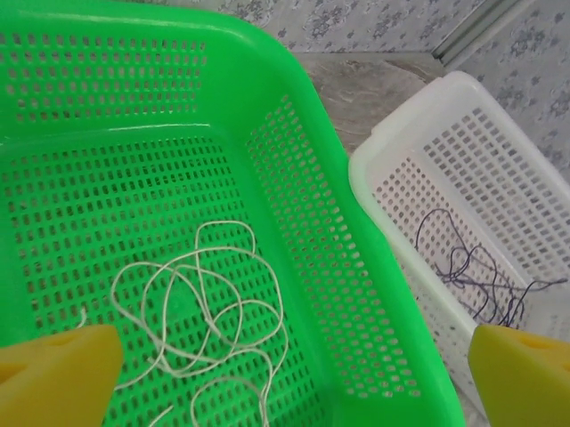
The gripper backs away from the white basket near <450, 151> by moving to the left.
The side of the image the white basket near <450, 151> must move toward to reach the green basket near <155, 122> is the left.
